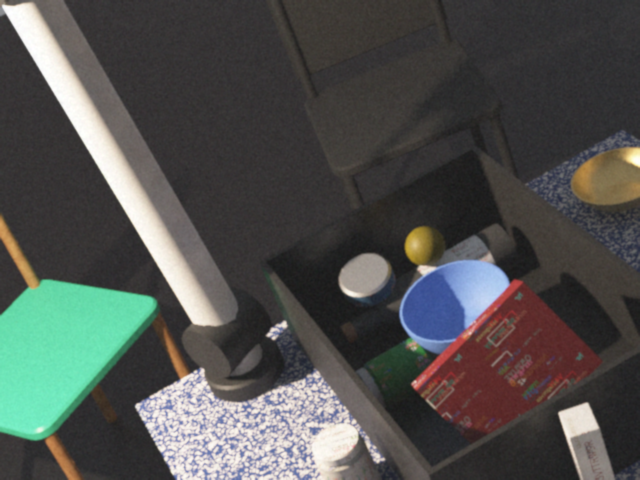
The distance between the lens and the bowl seen at (449, 301) is seven feet.
The image puts the jar seen at (344, 454) at a depth of six feet.
Judging by eye, pixel (555, 374) is six feet from the camera.
The distance between the lens and pixel (227, 24) is eighteen feet.
In camera coordinates, the can seen at (367, 280) has a depth of seven feet.
From the lens, pixel (135, 185) is about seven feet away.
The depth of pixel (486, 425) is six feet.
